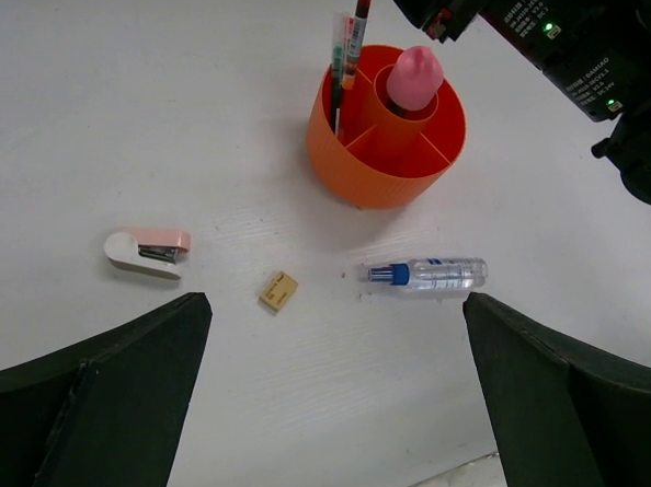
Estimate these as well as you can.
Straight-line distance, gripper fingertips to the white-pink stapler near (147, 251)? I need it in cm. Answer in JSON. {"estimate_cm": 27.3}
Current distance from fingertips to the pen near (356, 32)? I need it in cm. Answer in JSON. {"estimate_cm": 29.8}
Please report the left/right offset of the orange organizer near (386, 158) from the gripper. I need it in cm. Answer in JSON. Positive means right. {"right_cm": 3.8}
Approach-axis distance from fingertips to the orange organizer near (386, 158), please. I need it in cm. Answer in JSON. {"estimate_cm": 25.2}
